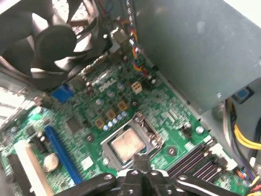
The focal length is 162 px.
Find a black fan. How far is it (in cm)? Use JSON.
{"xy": [53, 36], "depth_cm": 13.0}
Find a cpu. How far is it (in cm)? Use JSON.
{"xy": [127, 145], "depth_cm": 19.9}
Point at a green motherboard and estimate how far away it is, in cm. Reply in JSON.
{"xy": [171, 110], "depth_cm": 20.9}
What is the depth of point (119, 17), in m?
0.203
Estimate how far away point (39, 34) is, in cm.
12.3
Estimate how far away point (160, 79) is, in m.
0.220
